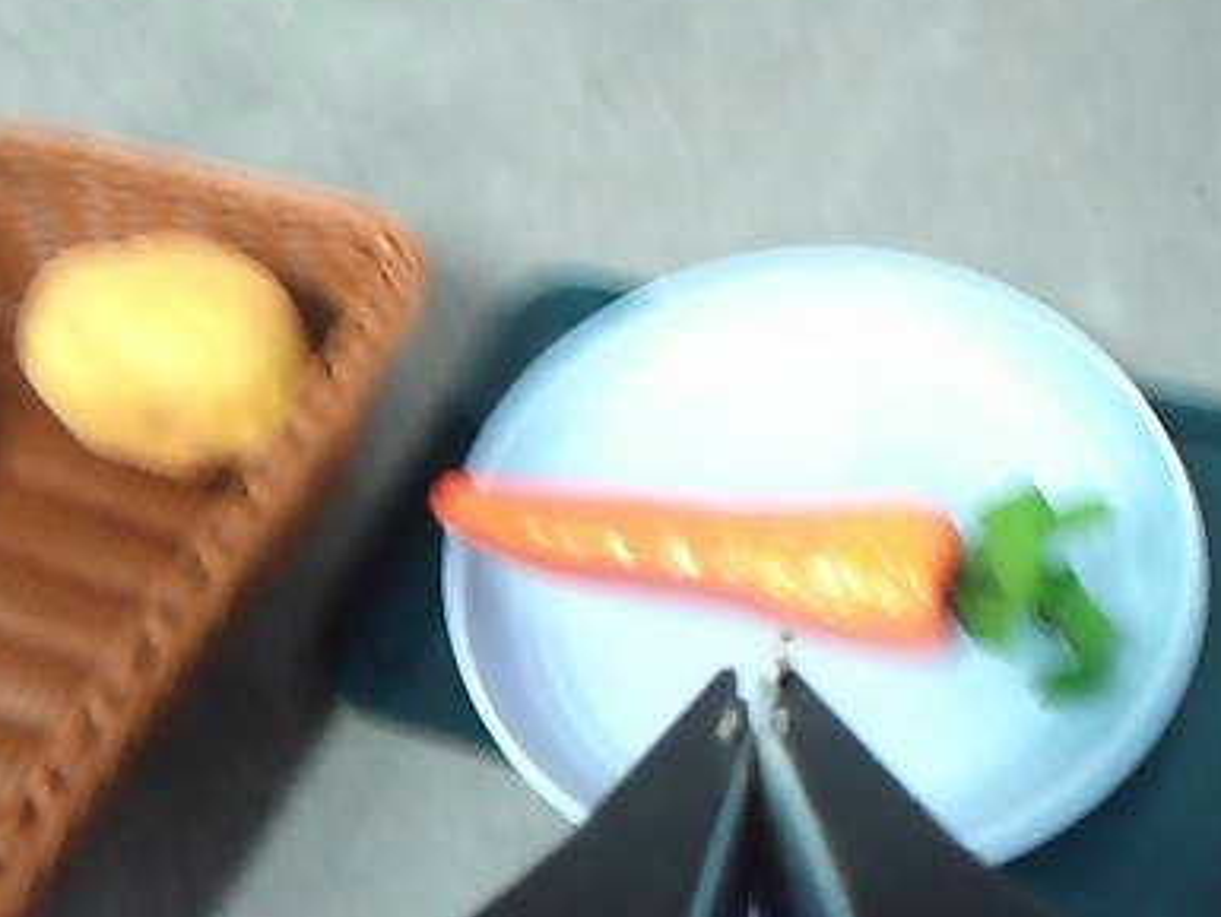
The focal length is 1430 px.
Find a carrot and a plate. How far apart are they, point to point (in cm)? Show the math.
Carrot: at (851, 569), depth ≈ 35.8 cm
Plate: at (781, 372), depth ≈ 44.5 cm
Offset across the image ≈ 5.5 cm
Depth offset = 44.5 − 35.8 = 8.7 cm
Straight-line distance = √(offset across the image² + depth offset²) = √(5.5² + 8.7²) = 10.3 cm
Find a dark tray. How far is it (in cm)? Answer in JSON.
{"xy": [1190, 861], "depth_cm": 34.5}
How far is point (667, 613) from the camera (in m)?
0.398
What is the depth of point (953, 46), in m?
0.552
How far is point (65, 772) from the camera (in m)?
0.322
